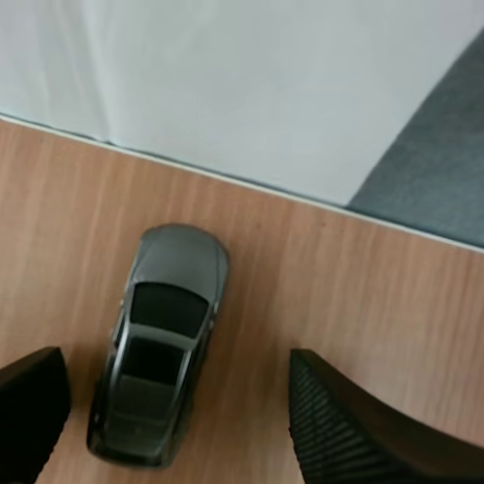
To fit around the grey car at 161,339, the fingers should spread 0.9 inches.
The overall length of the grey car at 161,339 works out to 2.5 inches.
